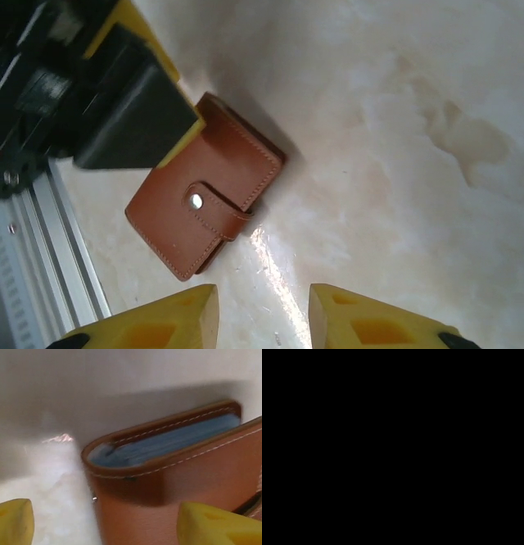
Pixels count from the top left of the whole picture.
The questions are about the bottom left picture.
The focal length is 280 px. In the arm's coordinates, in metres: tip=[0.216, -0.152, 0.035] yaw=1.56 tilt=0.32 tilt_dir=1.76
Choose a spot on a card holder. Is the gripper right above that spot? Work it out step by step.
Card holder: at (178, 488)
Spot straight below the gripper: (101, 504)
Error right in the picture ≈ 0.028 m
Error up in the picture ≈ 0.004 m
Picture right, in the arm's axes = (cos(yaw), sin(yaw)) = (cos(1.56), sin(1.56)) = (0.011, 1.000)
Picture up, in the arm's axes = (-sin(yaw), cos(yaw)) = (-1.000, 0.011)
Move = error right * picture right + error up * picture up = 0.028 * (0.011, 1.000) + 0.004 * (-1.000, 0.011) = (-0.004, 0.028) m
Goal = tip + move = (0.216, -0.152) + (-0.004, 0.028) = (0.212, -0.124) m
Length of the move = sqrt((-0.004)^2 + 0.028^2) = 0.028 m
Lined up (within 0.02 m)? 0.028 >= 0.02, so no
